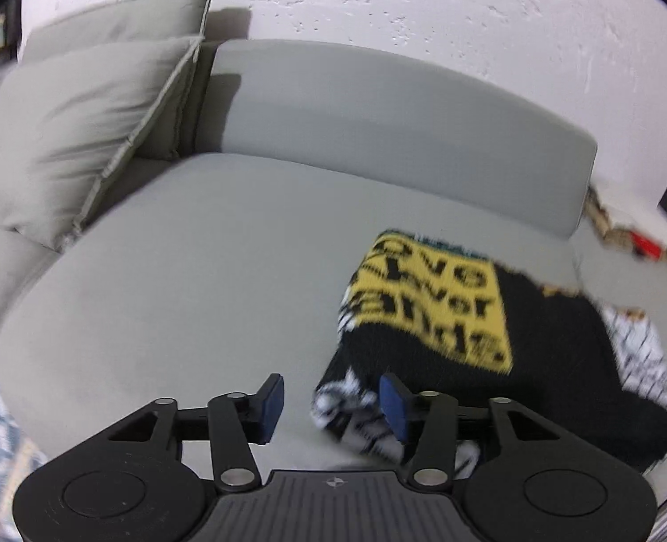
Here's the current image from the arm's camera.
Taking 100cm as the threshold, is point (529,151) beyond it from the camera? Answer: No
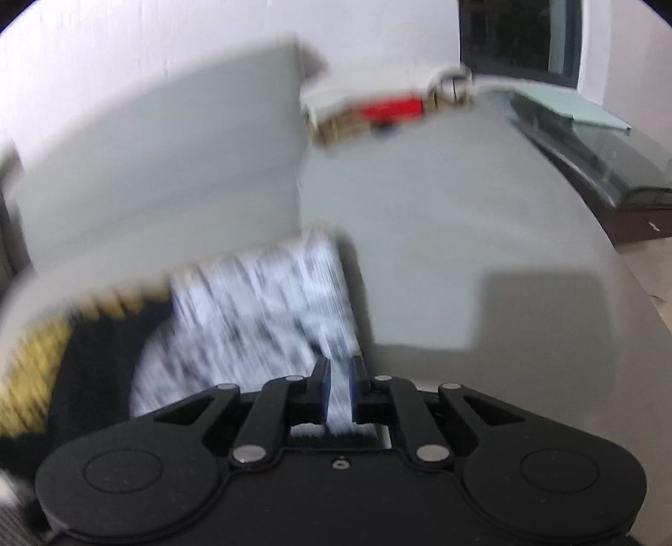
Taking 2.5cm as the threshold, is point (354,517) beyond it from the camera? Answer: Yes
